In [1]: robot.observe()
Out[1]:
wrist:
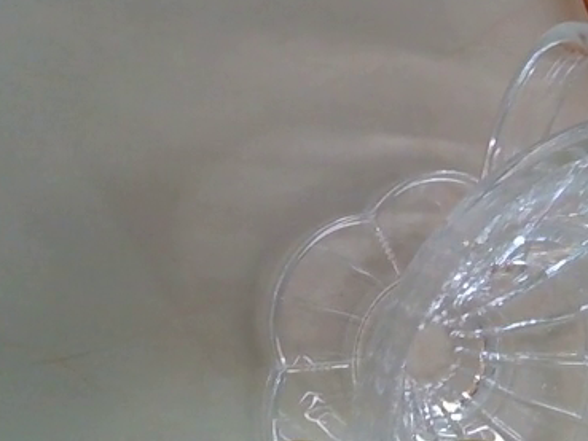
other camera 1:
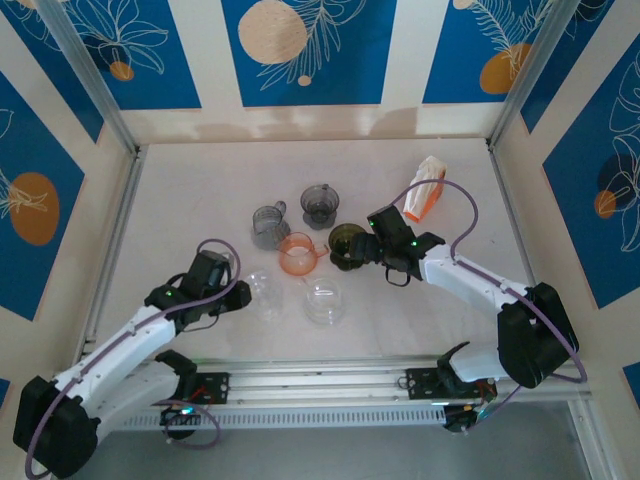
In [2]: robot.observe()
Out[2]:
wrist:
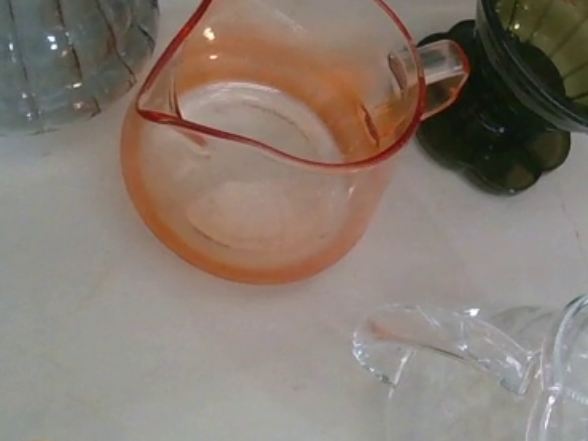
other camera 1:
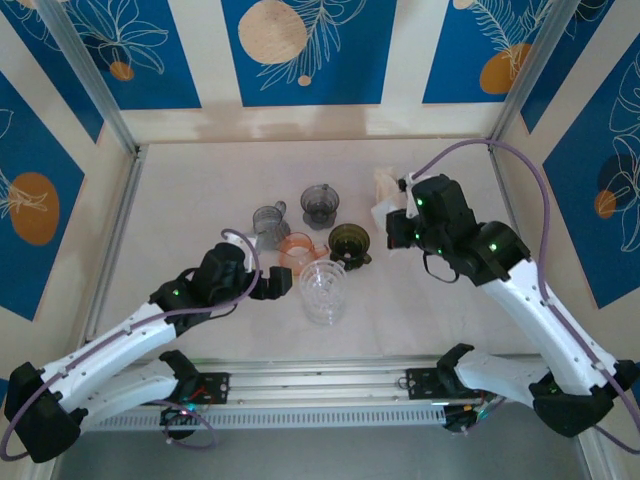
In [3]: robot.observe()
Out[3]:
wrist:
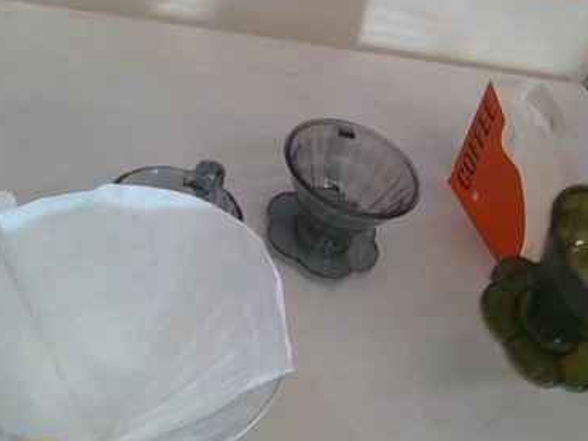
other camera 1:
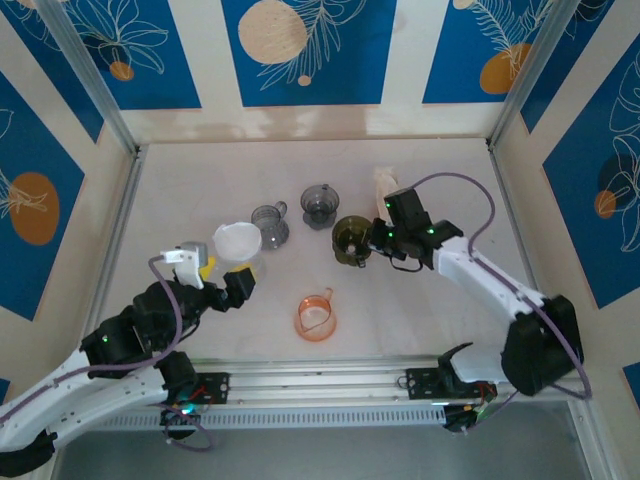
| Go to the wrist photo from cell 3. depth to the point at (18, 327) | 0.217 metres |
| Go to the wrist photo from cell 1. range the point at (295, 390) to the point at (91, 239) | 0.061 metres |
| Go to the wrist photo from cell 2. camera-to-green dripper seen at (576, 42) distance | 0.294 metres |
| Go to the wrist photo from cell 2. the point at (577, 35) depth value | 0.292 metres |
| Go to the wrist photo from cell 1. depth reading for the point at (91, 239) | 0.146 metres |
